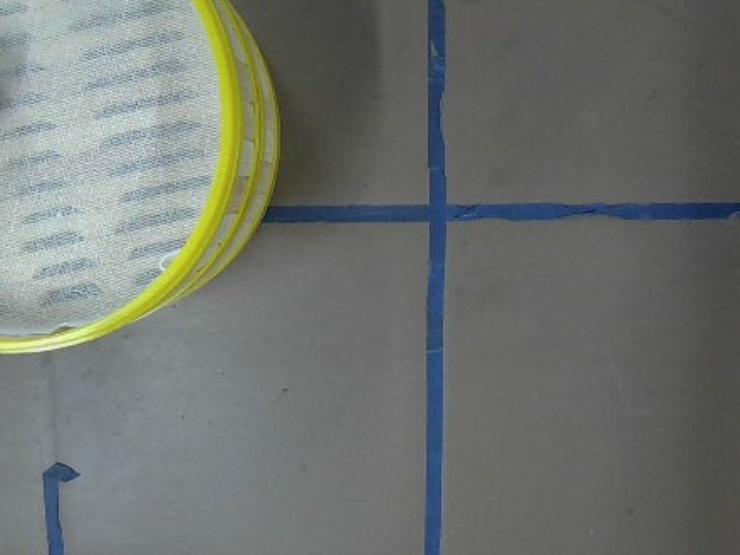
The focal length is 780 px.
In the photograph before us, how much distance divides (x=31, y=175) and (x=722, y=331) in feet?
1.308

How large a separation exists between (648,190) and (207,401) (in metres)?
0.299

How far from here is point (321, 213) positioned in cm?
47.1

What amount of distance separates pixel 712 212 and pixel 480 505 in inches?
9.01

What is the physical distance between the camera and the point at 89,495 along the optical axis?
19.60 inches

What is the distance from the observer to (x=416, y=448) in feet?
1.589

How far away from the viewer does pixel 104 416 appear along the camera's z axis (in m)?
0.492

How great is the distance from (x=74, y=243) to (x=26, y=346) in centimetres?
5.7

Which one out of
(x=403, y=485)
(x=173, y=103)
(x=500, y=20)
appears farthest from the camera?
(x=403, y=485)

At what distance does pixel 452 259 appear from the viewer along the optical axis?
47.1 centimetres

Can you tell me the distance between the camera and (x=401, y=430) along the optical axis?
484 mm

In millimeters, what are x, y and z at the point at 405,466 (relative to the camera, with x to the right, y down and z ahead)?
(22, 120, 486)

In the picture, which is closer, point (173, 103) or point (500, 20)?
point (173, 103)

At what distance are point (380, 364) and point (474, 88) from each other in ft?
0.574

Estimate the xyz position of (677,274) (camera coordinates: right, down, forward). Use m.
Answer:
(0.185, -0.002, 0.465)

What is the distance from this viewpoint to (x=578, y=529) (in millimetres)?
485

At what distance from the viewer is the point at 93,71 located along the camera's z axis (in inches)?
15.01

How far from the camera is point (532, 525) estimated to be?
487 millimetres

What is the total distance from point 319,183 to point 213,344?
0.120 m

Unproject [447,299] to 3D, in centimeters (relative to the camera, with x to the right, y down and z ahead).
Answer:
(4.7, 1.3, 47.3)

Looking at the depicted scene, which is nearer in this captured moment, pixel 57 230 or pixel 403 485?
pixel 57 230

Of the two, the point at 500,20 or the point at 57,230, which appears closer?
the point at 57,230

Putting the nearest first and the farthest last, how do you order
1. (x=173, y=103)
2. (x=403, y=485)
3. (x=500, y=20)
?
(x=173, y=103)
(x=500, y=20)
(x=403, y=485)
